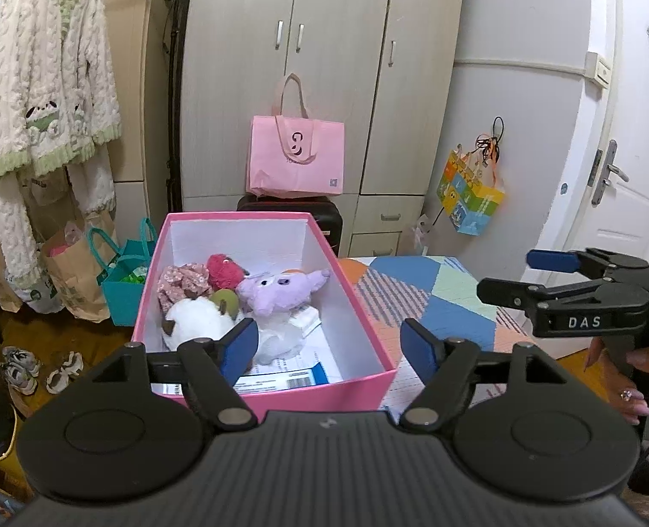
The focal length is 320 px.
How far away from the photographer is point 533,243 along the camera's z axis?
829 mm

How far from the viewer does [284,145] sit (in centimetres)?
98.6

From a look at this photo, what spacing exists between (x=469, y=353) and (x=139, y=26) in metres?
1.28

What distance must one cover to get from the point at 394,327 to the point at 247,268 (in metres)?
0.23

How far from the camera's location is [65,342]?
956mm

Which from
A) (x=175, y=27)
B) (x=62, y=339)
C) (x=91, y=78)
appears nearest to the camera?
(x=91, y=78)

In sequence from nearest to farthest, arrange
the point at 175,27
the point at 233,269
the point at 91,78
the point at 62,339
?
the point at 233,269, the point at 91,78, the point at 175,27, the point at 62,339

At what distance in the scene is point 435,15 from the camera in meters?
0.92

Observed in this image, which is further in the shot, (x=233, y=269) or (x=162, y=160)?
(x=162, y=160)

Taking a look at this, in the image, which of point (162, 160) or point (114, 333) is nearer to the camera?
point (114, 333)

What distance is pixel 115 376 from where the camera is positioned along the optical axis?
0.08 metres

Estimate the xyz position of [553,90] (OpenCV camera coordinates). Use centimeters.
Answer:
(68.7, -50.7, 66.1)

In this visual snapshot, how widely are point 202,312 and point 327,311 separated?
15.2cm

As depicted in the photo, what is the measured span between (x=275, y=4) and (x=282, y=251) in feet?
2.91

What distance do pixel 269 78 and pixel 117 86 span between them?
57.3 centimetres

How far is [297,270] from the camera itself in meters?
0.47

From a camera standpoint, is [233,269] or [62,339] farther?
[62,339]

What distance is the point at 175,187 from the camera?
1109 millimetres

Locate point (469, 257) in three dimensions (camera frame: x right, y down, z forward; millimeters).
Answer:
(560, -21, 1144)

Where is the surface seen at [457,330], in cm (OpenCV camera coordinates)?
(20.0, 10.2, 44.3)

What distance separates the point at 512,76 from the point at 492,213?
19.77 inches

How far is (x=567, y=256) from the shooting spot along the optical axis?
0.23 meters

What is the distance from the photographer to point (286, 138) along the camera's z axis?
98.4 cm
